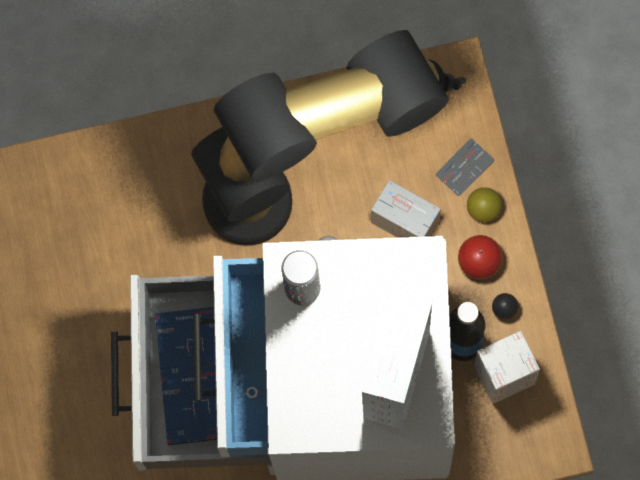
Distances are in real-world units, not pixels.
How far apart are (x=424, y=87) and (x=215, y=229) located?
1.595ft

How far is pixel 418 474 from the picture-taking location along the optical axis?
11.808ft

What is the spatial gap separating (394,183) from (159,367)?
1.549 feet

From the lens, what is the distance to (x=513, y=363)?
140.01 inches

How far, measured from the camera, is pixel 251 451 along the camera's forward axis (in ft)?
11.220

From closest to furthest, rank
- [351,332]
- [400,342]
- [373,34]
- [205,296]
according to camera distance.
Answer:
[400,342] → [351,332] → [205,296] → [373,34]

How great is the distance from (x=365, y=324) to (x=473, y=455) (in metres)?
0.384

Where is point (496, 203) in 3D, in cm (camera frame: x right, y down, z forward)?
(28.1, -5.8, 370.2)

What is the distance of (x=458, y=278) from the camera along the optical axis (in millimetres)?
3725

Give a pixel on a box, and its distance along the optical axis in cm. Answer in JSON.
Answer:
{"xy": [506, 367], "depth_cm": 355.5}

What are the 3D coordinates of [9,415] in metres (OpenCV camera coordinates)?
(-0.492, 0.278, 3.693)

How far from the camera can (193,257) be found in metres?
3.746

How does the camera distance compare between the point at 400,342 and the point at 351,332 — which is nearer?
the point at 400,342

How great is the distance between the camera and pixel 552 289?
436.3 cm

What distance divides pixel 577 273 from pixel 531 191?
0.180 m

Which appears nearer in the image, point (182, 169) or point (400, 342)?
point (400, 342)

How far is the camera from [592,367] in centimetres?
432.6

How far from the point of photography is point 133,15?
14.821 feet
